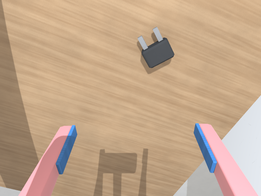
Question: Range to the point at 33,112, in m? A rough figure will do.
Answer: Approximately 0.32 metres.

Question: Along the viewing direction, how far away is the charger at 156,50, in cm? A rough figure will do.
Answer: 24 centimetres or so.

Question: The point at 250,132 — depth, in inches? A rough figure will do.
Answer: Roughly 27 inches from the viewpoint.

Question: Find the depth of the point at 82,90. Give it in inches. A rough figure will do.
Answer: 12 inches.

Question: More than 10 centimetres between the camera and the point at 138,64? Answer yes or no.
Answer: yes

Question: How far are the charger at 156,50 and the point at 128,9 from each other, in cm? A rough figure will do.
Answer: They're about 6 centimetres apart.

